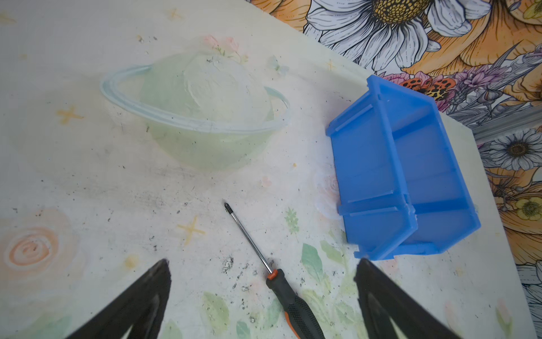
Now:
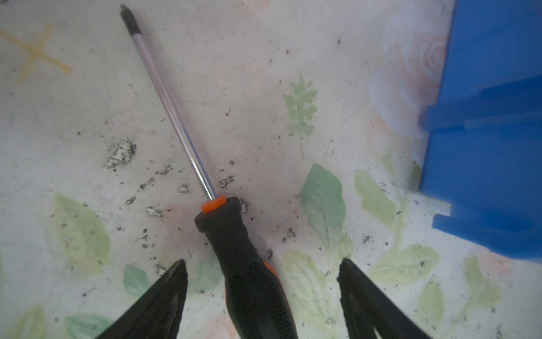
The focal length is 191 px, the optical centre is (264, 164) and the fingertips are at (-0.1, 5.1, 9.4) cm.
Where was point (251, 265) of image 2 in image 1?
[295, 297]
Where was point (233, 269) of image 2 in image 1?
[288, 302]
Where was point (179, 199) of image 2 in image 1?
[254, 278]
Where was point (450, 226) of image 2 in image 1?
[360, 255]
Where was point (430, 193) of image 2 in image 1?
[351, 242]
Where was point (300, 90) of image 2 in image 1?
[290, 213]
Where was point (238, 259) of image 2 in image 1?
[288, 296]
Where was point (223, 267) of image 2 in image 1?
[282, 304]
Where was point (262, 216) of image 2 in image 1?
[288, 275]
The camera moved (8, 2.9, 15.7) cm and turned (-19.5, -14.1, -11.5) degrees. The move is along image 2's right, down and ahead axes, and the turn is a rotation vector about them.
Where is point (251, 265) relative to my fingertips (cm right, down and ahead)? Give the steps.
In image 1: (295, 297)
Lens distortion: small, but non-square pixels can throw off triangulation
Depth ≈ 9.8 cm
Right of the camera ≈ -0.7 cm
Down from the camera ≈ 4.9 cm
From the fingertips = (right, down, depth) - fingertips = (-0.7, 4.9, 9.8) - (-0.1, 5.1, 9.4) = (-0.6, -0.2, 0.4) cm
Between the fingers? yes
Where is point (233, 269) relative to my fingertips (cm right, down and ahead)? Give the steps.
In image 1: (288, 302)
Lens distortion: small
Corrected for the turn = (288, 302) rotated by (19.5, 14.1, 11.5) degrees = (311, 230)
Shift in x = 311 - 233 = 78 px
Pixels from centre = 311 - 264 = 47 px
Depth = (focal length * move right - pixels from centre * move ahead) / shift = (191 * 8 - 47 * 15.7) / 78 = (1528 - 737.9) / 78 = 790.1 / 78 = 10.1 cm
Right of the camera ≈ -1.7 cm
Down from the camera ≈ 5.2 cm
From the fingertips = (right, down, depth) - fingertips = (-1.7, 5.2, 10.1) - (-0.1, 5.1, 9.4) = (-1.6, 0.1, 0.7) cm
Between the fingers? maybe
